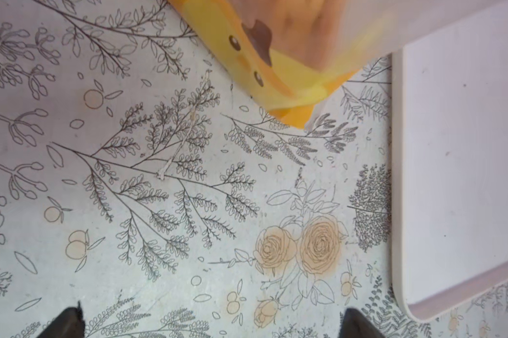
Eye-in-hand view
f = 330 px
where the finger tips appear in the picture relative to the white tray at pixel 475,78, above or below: Below.
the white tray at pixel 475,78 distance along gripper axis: 22.6 centimeters.
